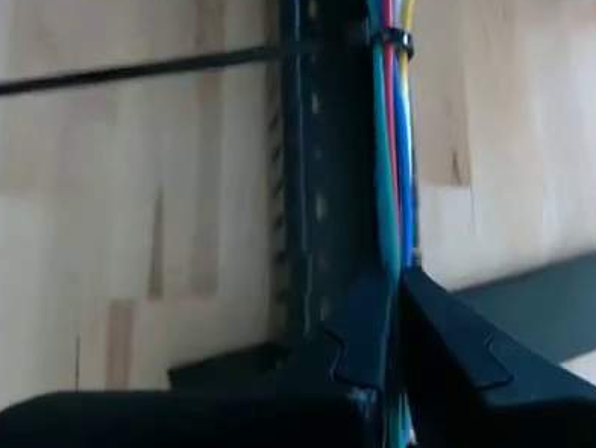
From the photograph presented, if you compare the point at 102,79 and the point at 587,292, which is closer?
the point at 102,79

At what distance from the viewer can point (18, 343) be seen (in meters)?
0.198

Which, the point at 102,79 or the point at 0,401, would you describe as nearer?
the point at 0,401

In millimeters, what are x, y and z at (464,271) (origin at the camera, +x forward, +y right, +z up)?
(247, 86, -24)

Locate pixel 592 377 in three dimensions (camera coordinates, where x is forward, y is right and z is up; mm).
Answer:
(258, 162, -85)

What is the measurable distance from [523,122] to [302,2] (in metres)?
0.141

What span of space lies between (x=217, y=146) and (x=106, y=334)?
0.297 feet

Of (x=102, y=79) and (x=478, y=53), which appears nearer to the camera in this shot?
(x=102, y=79)

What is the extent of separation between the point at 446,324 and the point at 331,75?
0.170m

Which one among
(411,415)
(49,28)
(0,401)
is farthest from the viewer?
(49,28)

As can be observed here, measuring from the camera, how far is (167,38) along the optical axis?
0.744ft

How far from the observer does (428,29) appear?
0.261 m

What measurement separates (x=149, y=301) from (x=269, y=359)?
0.056m

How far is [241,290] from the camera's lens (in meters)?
0.220

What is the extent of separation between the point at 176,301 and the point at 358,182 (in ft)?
0.301

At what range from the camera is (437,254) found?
0.244m

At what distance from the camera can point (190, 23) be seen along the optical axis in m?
0.230

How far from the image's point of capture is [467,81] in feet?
0.863

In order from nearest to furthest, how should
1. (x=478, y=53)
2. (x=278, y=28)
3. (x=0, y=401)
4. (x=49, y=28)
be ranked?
(x=0, y=401), (x=49, y=28), (x=278, y=28), (x=478, y=53)

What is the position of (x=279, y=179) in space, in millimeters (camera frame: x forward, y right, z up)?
(230, -8, 21)

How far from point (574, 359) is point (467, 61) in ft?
0.571

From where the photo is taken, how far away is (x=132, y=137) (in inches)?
8.56

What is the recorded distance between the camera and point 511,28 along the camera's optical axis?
0.903 feet
